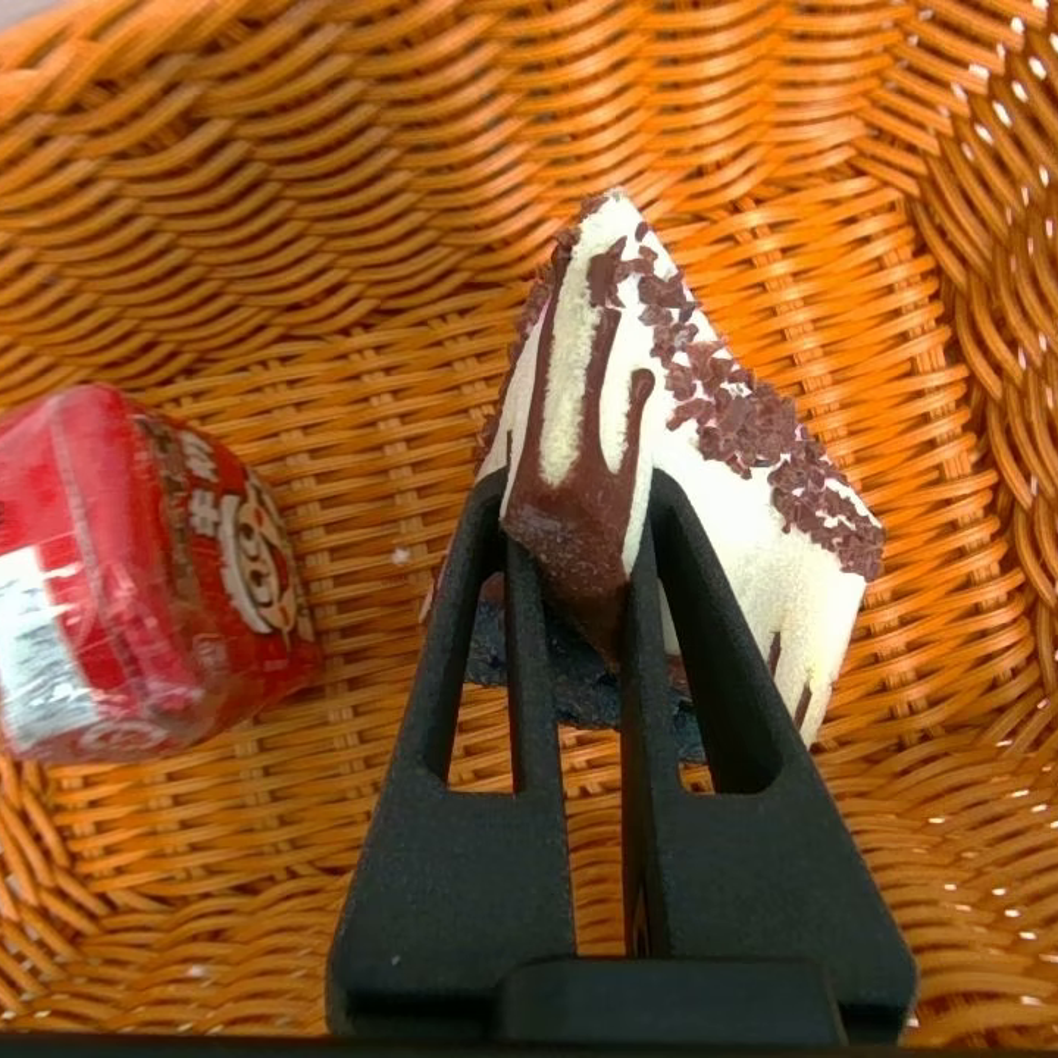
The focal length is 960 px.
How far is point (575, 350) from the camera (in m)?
0.115
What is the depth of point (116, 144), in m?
0.162
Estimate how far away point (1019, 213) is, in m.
0.171
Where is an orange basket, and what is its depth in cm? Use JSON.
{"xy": [1033, 218], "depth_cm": 16.9}
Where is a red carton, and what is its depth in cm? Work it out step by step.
Pixel: (125, 548)
Opposite edges: (78, 389), (175, 746)
Span in pixels = sqrt((175 - 78)^2 + (746 - 389)^2) = 370 px
Actual span ≈ 5.1 cm
Distance from the camera = focal length * actual span / span in pixels = 960 * 5.1 / 370 = 13.2 cm
